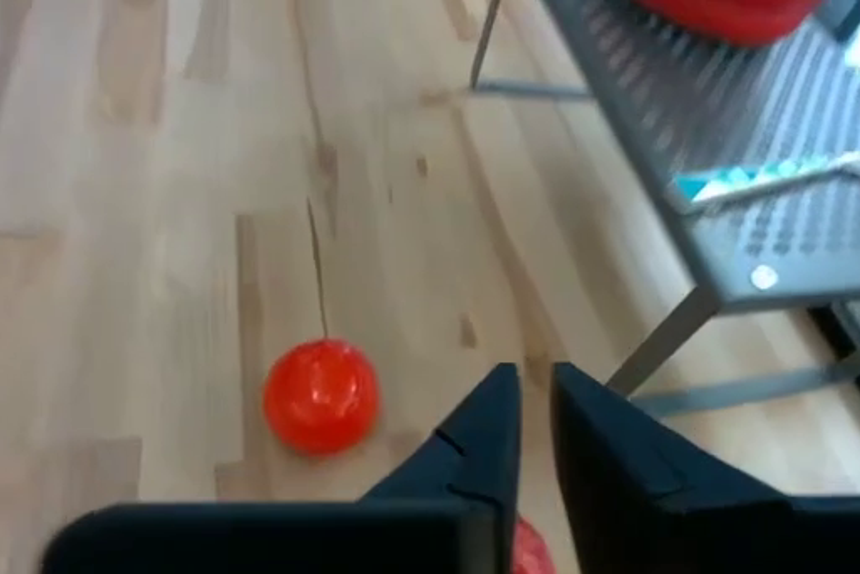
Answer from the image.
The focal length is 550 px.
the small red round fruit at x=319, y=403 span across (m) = 0.05
